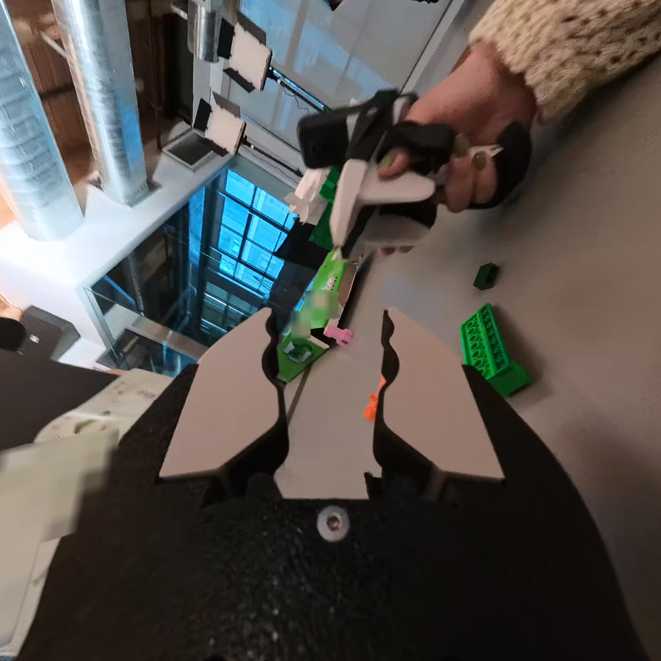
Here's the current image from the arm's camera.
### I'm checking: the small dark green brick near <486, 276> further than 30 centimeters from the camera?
No.

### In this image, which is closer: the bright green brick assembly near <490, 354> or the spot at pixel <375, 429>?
The spot at pixel <375, 429>.

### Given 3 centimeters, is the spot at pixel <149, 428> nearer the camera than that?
No.

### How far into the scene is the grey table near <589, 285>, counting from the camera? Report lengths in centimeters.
12.8 centimeters.

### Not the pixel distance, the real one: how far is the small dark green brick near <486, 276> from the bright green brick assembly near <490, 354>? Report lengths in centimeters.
6.8 centimeters.

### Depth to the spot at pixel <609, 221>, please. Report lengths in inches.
5.3 inches.

